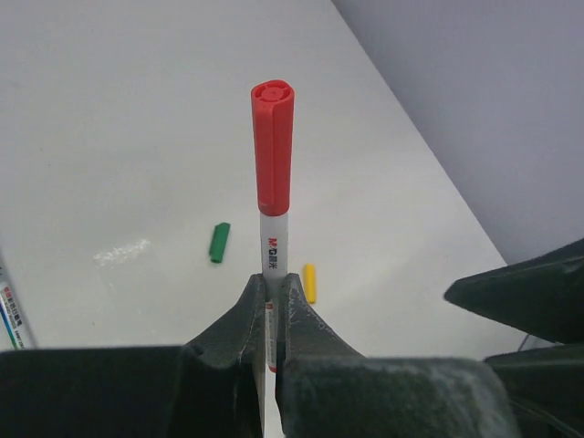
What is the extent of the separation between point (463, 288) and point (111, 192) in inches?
11.70

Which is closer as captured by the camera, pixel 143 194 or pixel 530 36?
pixel 143 194

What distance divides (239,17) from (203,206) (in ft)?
1.097

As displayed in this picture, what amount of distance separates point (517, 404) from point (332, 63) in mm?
581

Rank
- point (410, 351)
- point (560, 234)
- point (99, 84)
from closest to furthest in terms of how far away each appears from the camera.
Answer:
point (99, 84) → point (410, 351) → point (560, 234)

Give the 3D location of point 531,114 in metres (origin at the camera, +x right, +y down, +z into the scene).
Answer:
(0.377, -0.173, 0.563)

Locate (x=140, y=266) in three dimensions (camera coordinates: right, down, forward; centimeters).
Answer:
(-13.6, 3.9, 30.7)

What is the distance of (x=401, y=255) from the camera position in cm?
48.2

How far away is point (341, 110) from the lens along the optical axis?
556mm

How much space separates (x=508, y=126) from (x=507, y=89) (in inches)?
2.31

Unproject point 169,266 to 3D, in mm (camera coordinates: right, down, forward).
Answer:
(-115, 40, 319)

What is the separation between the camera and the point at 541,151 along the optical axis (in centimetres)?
56.8

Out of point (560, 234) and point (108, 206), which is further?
point (560, 234)

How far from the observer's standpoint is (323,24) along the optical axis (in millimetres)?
642

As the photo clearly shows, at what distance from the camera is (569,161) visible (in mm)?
545

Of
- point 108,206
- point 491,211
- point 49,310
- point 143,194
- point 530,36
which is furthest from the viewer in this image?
point 491,211

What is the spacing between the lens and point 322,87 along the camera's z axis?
1.828ft

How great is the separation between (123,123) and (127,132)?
0.44 inches

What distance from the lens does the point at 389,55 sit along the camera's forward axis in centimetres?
70.3

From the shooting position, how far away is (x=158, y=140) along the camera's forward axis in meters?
0.369

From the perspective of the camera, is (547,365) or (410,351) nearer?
(547,365)

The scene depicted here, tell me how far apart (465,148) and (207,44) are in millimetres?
478

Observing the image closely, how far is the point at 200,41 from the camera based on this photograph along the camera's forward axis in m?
0.464
